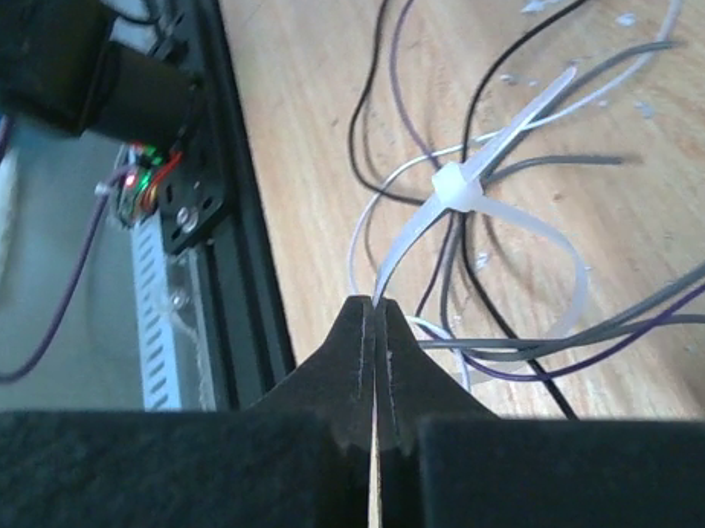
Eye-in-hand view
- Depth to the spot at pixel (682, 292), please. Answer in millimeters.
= 184
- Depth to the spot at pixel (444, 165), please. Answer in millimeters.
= 263
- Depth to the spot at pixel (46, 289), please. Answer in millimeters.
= 553
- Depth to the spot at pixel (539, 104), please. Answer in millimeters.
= 236
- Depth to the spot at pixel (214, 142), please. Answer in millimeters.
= 381
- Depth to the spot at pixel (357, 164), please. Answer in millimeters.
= 304
